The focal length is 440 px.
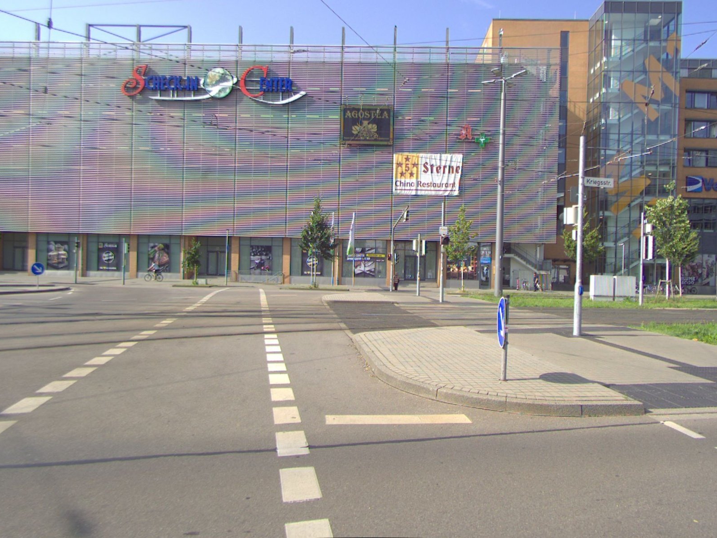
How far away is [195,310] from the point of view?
13.2 m

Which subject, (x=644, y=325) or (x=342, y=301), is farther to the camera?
(x=342, y=301)

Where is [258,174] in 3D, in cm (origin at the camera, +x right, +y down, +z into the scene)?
(-1019, -927, 4540)

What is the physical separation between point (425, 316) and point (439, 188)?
33337 millimetres

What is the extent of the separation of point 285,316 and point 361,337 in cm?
455

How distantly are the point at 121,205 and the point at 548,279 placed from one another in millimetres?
44559

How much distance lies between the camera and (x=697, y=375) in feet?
19.6

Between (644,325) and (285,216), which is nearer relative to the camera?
(644,325)

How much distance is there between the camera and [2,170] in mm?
47154

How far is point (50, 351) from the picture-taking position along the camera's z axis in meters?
6.65

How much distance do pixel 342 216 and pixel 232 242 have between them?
11.7 metres

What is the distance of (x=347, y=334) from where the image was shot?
9.03 meters

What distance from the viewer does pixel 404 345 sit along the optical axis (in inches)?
281

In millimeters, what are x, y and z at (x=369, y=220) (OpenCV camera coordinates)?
(1127, -4714, 44791)

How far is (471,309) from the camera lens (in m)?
15.6

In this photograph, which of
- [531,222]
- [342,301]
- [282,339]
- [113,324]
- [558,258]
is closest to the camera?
[282,339]

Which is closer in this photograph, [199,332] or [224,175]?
[199,332]

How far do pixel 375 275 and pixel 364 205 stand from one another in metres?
7.01

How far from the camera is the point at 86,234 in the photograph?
4706 cm

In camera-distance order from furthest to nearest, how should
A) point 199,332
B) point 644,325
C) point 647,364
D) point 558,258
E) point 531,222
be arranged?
point 558,258 > point 531,222 > point 644,325 > point 199,332 > point 647,364

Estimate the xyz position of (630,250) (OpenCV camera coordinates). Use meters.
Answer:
(29.79, -1.93, 47.23)

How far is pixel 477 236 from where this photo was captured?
44.2 metres

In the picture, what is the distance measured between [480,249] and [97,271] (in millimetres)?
39789
